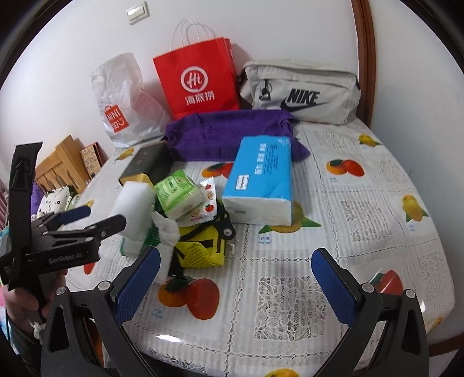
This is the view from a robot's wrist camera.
Question: How wide is the blue tissue pack where the fingers would close on it?
Answer: 8.4 cm

Question: What's the camera depth reading for the purple towel seen at (206, 136)?
Answer: 46.1 cm

Question: How far is the blue tissue pack from where the picture was taken?
Answer: 21.5 cm

